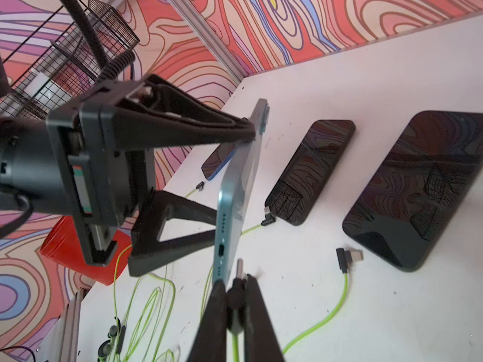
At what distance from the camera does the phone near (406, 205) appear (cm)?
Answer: Close to 22.1 cm.
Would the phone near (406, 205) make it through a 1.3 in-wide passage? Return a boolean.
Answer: False
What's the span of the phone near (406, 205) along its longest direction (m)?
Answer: About 0.151 m, I think.
